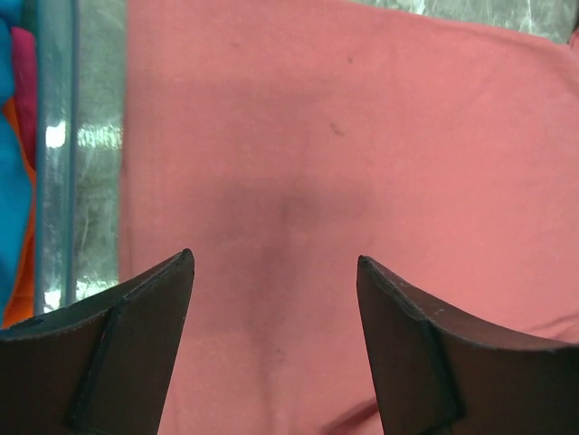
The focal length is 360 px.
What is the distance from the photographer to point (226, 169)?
0.250 meters

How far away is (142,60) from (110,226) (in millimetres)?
110

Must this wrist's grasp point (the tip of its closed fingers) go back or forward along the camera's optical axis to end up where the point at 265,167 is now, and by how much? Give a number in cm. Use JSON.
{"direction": "forward", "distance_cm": 10.8}

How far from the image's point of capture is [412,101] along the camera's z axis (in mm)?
283

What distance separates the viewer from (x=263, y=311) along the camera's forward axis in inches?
10.64

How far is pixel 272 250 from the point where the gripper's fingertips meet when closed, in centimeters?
11.7

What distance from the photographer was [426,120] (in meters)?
0.289

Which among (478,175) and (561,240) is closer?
(478,175)

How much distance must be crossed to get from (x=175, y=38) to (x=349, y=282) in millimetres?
218

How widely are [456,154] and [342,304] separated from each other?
160mm

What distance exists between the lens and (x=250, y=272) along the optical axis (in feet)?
0.865

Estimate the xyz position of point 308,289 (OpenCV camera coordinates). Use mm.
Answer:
(16, 55, 278)

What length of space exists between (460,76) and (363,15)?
0.098 metres

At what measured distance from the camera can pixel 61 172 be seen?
156 mm

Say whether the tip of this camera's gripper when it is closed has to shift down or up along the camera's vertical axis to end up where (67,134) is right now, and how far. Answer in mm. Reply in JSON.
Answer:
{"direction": "up", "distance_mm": 56}

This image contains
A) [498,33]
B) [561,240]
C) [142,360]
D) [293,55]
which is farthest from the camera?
[561,240]

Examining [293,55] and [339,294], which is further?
[339,294]

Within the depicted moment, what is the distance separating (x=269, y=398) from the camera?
280mm

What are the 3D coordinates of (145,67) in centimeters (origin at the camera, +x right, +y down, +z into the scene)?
(-9.3, -9.9, 22.8)

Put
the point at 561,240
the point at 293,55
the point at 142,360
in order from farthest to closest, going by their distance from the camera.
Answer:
the point at 561,240
the point at 293,55
the point at 142,360

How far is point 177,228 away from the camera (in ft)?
0.805

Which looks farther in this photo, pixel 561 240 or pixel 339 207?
pixel 561 240

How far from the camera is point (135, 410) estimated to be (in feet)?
0.312

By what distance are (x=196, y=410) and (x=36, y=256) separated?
0.174 m

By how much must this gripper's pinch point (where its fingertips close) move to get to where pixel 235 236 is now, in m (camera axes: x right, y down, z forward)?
(-0.032, -0.005, 0.108)

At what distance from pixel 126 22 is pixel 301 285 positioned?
0.216 metres

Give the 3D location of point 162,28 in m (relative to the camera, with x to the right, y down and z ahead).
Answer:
(-0.082, -0.124, 0.228)
